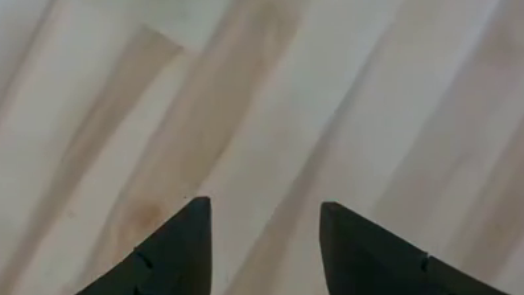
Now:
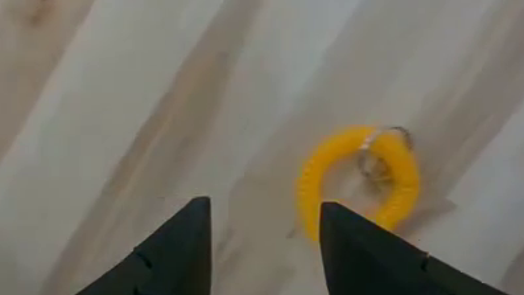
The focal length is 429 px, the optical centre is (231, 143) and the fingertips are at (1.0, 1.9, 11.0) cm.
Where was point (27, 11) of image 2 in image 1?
[143, 214]
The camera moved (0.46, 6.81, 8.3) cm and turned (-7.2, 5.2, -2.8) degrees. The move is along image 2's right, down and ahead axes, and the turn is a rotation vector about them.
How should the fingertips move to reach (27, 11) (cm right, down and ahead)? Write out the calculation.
In image 1: (143, 214)
Lens distortion: small
Corrected for the turn = (143, 214) rotated by (7.2, -5.2, 2.8) degrees = (101, 155)
Shift in y = 155 − 11 = 144 px
Pixels from centre = 155 − 143 = 12 px
Depth = (focal length × move down − pixels from centre × move ahead) / shift = (429 × 6.81 − 12 × 8.3) / 144 = (2921.49 − 99.6) / 144 = 2821.89 / 144 = 19.6 cm
Right of the camera = (x − centre x) × depth / focal length = (27 − 231) × 19.6 / 429 = -9.3 cm
Down from the camera = (y − centre y) × depth / focal length = (11 − 143) × 19.6 / 429 = -6.0 cm
Offset = (right, down, depth) − fingertips = (-9.3, -6.0, 19.6) − (1.0, 1.9, 11.0) = (-10.3, -7.9, 8.6) cm
Between the fingers? no
